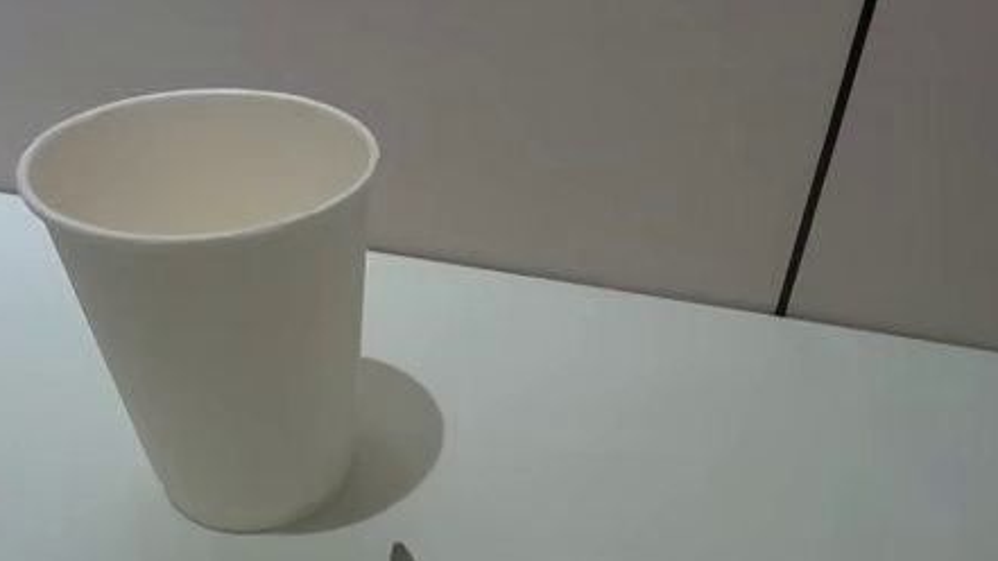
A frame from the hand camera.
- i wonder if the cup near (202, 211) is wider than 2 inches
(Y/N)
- Y
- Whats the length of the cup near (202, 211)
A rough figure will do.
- roughly 13 centimetres
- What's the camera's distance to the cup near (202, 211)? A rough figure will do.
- roughly 28 centimetres
